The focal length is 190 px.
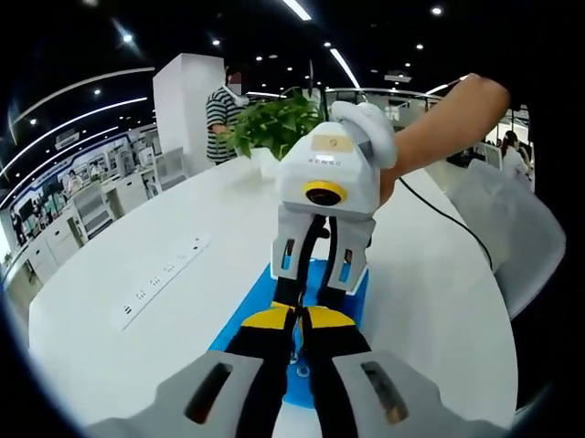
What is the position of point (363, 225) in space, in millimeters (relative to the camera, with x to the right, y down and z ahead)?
(55, 5, 152)

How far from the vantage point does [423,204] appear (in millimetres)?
448

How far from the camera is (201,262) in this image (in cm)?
32.6

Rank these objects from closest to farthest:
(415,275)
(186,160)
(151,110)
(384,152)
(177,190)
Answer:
(384,152)
(415,275)
(177,190)
(186,160)
(151,110)

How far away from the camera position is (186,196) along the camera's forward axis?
67.7 centimetres

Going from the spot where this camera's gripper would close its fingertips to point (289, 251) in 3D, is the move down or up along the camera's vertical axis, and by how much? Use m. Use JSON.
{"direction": "up", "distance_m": 0.031}

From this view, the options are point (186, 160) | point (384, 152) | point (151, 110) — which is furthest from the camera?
point (151, 110)

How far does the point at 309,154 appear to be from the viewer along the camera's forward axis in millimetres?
107

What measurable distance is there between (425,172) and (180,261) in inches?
36.94

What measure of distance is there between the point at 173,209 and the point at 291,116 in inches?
19.98

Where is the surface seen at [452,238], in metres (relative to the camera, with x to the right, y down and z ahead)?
(0.330, 0.041, 0.307)

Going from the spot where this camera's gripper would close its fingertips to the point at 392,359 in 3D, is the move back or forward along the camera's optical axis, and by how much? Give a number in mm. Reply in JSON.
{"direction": "back", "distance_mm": 69}

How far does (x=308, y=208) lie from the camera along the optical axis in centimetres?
15.3

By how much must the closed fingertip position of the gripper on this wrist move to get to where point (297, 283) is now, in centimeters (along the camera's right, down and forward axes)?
(-0.2, -0.6, 3.7)

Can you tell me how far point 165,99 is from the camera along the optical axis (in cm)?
225.8

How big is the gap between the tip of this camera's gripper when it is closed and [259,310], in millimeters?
110

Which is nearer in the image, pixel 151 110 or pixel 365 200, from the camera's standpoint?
pixel 365 200

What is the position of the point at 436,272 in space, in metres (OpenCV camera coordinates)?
(0.228, 0.086, 0.245)

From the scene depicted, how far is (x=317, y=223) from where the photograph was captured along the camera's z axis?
6.70 inches

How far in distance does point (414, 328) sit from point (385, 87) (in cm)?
636.6

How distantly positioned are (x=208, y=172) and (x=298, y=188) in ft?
3.49

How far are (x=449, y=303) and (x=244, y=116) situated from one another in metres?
0.79

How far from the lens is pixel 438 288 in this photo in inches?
8.53

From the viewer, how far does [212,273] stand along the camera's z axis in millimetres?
300

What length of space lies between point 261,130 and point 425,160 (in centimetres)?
53.7

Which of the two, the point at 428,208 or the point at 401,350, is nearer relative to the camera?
the point at 401,350

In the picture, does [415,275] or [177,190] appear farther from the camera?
[177,190]
